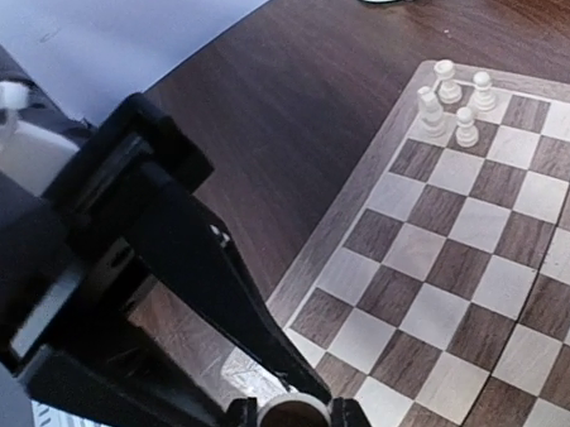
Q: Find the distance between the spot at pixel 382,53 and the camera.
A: 15.3 inches.
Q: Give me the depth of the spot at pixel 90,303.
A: 4.6 inches.
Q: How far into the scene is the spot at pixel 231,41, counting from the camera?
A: 20.9 inches.
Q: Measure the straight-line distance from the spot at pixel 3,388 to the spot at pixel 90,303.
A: 15.6 inches.
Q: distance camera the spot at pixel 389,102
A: 13.8 inches.
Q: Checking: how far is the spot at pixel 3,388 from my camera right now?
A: 14.7 inches.
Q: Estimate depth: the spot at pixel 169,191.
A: 4.2 inches.
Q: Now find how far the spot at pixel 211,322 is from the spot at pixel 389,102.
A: 11.4 inches.
